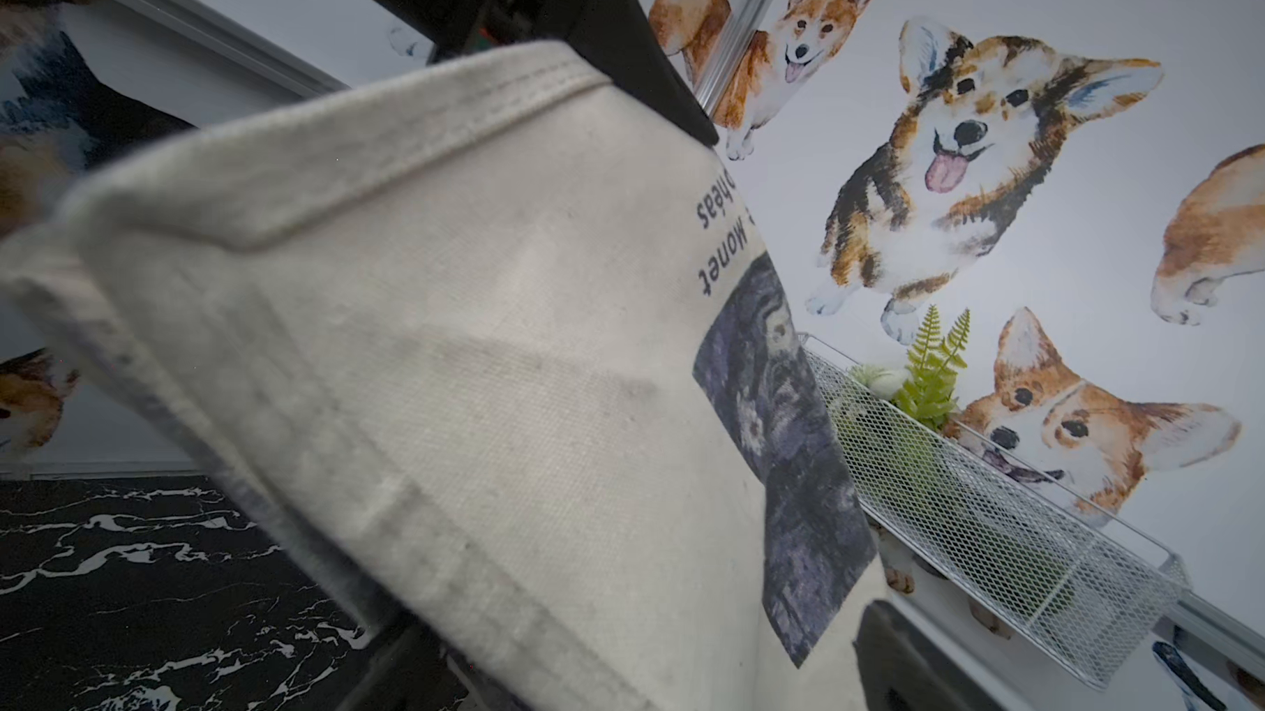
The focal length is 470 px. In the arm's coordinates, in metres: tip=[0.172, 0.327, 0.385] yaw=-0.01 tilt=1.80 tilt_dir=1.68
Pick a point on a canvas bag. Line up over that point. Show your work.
Canvas bag: at (430, 292)
Going straight down, the gripper lands: below the image
Error right in the image ≈ -0.066 m
Error up in the image ≈ 0.003 m
Image right, in the arm's axes = (cos(yaw), sin(yaw)) = (cos(-0.01), sin(-0.01)) = (1.000, -0.010)
Image up, in the arm's axes = (-sin(yaw), cos(yaw)) = (0.010, 1.000)
Move = error right × image right + error up × image up = -0.066 × (1.000, -0.010) + 0.003 × (0.010, 1.000) = (-0.066, 0.004) m
Goal = tip + move = (0.172, 0.327) + (-0.066, 0.004) = (0.106, 0.331) m
Length of the move = √((-0.066)² + 0.004²) = 0.066 m
Lined up before the move (within 0.02 m)? 0.066 ≥ 0.02, so no
